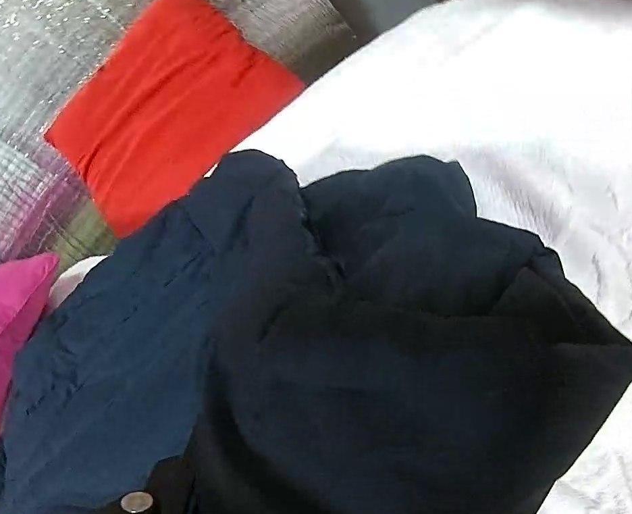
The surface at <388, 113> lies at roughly 33.8 cm from the camera.
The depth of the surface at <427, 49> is 37.9 cm.
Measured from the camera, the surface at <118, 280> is 27.5 cm away.
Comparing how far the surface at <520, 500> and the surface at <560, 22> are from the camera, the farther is the surface at <560, 22>.
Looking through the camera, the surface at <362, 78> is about 43.1 cm away.
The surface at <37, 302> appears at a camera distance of 43.6 cm.
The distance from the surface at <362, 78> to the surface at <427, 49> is 8.3 cm.
